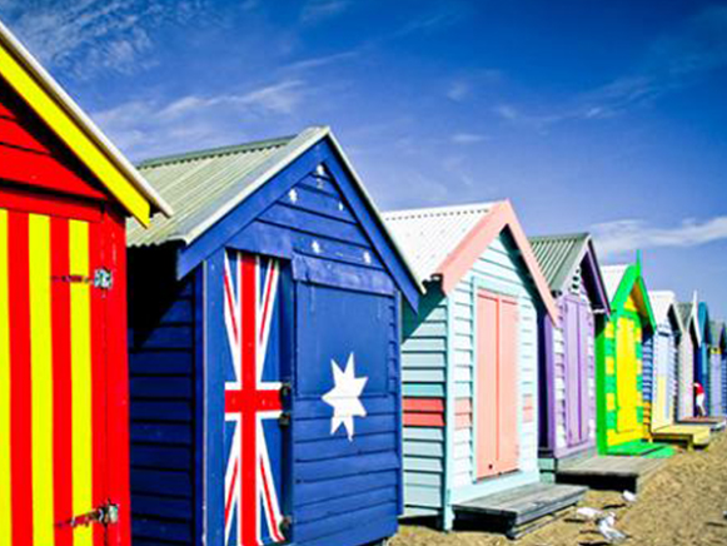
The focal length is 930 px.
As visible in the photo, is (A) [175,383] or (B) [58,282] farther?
(A) [175,383]

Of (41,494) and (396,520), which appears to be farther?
(396,520)

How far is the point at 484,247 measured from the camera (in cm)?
1124

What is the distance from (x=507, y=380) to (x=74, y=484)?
7.42 meters

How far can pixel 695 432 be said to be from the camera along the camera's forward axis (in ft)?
66.2

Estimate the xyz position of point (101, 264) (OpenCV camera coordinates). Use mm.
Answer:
(-1637, -51, 5809)

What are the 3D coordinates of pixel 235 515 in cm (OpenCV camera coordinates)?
(-95, 181, 695)

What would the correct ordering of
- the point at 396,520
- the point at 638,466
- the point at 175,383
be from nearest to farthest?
the point at 175,383, the point at 396,520, the point at 638,466

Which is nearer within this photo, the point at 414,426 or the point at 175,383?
the point at 175,383

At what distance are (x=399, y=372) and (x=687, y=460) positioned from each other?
1083 cm

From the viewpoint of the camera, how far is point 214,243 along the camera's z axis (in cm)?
665

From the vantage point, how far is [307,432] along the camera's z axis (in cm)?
776

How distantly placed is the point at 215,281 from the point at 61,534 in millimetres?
2068

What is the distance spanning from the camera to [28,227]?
17.5ft

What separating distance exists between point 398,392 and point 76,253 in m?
4.46

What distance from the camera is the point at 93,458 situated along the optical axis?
18.6 feet

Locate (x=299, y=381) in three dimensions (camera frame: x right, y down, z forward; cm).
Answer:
(-53, 89, 765)

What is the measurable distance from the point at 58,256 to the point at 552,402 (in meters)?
9.61

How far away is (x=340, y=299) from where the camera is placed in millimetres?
8354

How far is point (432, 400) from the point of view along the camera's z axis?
1045 cm

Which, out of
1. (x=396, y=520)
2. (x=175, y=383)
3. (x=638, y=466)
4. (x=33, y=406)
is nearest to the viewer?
(x=33, y=406)

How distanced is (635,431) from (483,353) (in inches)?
360

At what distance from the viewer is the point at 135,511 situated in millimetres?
6750
